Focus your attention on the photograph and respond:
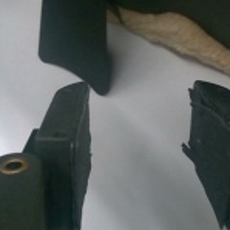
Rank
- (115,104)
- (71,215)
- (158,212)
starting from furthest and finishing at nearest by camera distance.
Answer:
(115,104) → (158,212) → (71,215)

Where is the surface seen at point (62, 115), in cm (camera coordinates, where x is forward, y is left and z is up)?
(8.1, 1.3, 0.0)

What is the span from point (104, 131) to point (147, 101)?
2.7 cm

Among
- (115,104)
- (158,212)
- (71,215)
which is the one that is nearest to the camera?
(71,215)

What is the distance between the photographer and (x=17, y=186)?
6.3 cm

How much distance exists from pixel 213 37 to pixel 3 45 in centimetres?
12.5

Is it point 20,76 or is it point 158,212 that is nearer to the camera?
point 158,212

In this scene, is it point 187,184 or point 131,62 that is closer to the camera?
point 187,184

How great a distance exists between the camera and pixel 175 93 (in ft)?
0.57

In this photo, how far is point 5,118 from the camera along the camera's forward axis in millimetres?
179

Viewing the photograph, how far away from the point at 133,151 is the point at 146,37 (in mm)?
71

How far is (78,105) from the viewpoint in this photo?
0.281ft

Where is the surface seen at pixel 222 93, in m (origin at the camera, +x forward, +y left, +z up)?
(0.092, -0.030, 0.006)

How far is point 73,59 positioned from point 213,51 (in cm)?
7.4

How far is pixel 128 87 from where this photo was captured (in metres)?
0.18

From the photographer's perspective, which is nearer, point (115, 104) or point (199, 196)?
point (199, 196)

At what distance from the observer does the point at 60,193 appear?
0.07 m

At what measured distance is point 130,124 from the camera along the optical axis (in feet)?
0.55

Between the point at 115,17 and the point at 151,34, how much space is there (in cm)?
2.9

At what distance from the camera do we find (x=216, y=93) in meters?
0.09

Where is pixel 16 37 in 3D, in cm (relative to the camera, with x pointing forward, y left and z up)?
(20.7, 6.2, 4.9)

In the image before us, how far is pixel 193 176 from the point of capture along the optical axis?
151 millimetres
